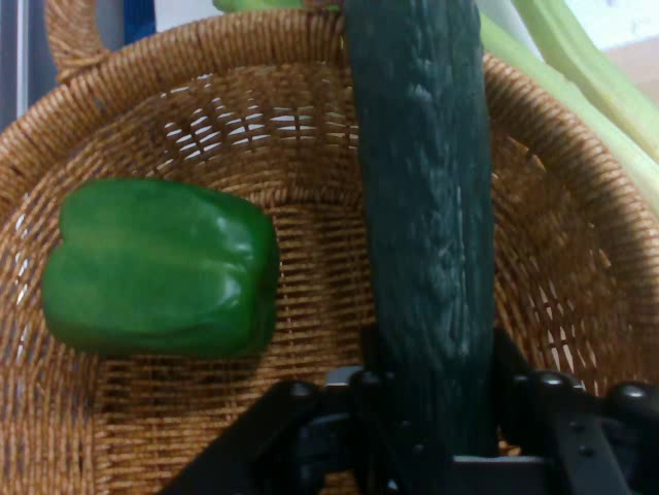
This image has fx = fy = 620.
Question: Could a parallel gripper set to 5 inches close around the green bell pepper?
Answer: Yes.

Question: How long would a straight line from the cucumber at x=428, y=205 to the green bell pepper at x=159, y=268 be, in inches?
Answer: Around 4.3 inches.

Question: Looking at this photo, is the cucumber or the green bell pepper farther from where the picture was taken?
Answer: The green bell pepper.

